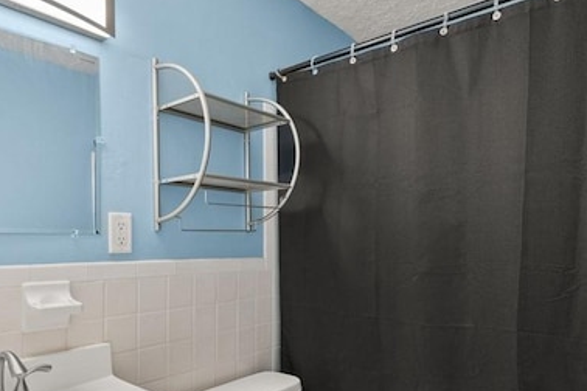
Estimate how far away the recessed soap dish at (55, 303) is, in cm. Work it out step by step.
Opposite edges: (22, 305), (82, 305)
Actual size ~ 14.4 cm
Apparent size = 82 - 22 = 60 px
Focal length ~ 420 px
Depth = focal length * actual size / apparent size = 420 * 14.4 / 60 = 100.8 cm
